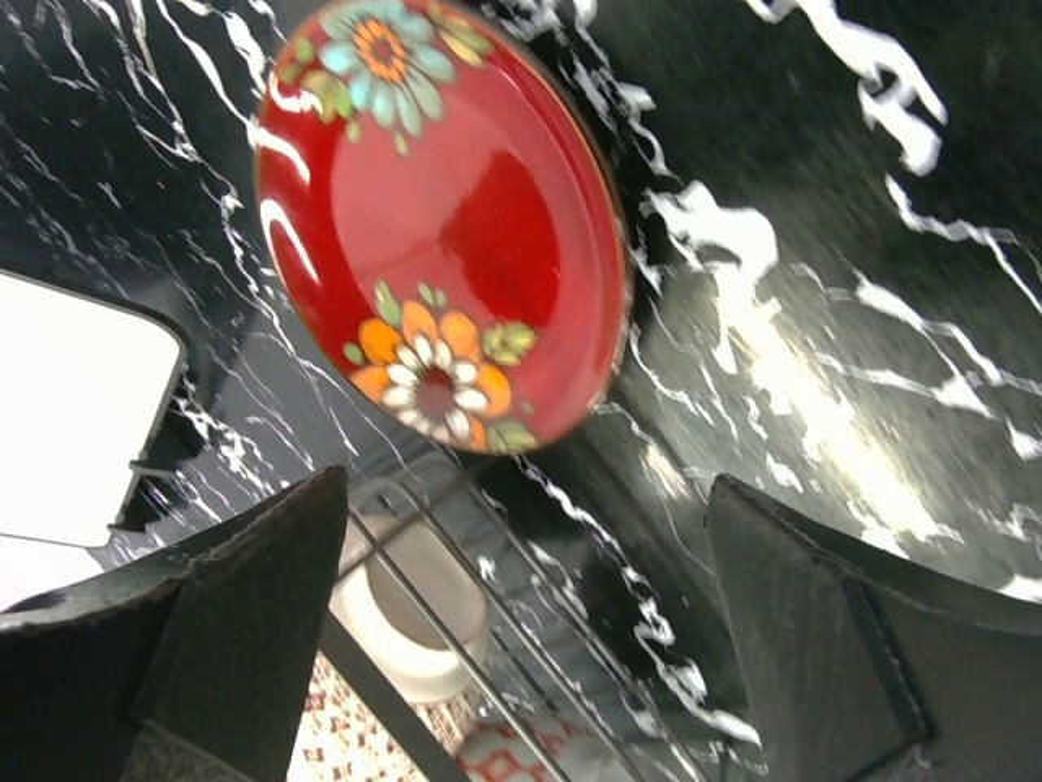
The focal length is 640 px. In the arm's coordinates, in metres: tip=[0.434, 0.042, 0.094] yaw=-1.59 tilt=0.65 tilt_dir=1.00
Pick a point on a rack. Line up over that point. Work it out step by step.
Rack: at (464, 514)
Going straight down, the gripper lands at: (659, 346)
Error right in the picture ≈ -0.090 m
Error up in the picture ≈ -0.114 m
Picture right, in the arm's axes = (cos(yaw), sin(yaw)) = (cos(-1.59), sin(-1.59)) = (-0.019, -1.000)
Picture up, in the arm's axes = (-sin(yaw), cos(yaw)) = (1.000, -0.019)
Move = error right · picture right + error up · picture up = -0.090 · (-0.019, -1.000) + (-0.114) · (1.000, -0.019) = (-0.112, 0.092) m
Goal = tip + move = (0.434, 0.042) + (-0.112, 0.092) = (0.322, 0.134) m
Distance to move = √((-0.112)² + 0.092²) = 0.145 m
Lined up before moving (within 0.02 m)? 0.145 ≥ 0.02, so no
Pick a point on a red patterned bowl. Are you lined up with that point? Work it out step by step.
Red patterned bowl: at (446, 235)
Going straight down, the gripper lands at: (659, 346)
Error right in the picture ≈ -0.078 m
Error up in the picture ≈ 0.028 m
Picture right, in the arm's axes = (cos(yaw), sin(yaw)) = (cos(-1.59), sin(-1.59)) = (-0.019, -1.000)
Picture up, in the arm's axes = (-sin(yaw), cos(yaw)) = (1.000, -0.019)
Move = error right · picture right + error up · picture up = -0.078 · (-0.019, -1.000) + 0.028 · (1.000, -0.019) = (0.029, 0.077) m
Goal = tip + move = (0.434, 0.042) + (0.029, 0.077) = (0.463, 0.119) m
Distance to move = √(0.029² + 0.077²) = 0.082 m
Lined up (within 0.02 m)? 0.082 ≥ 0.02, so no
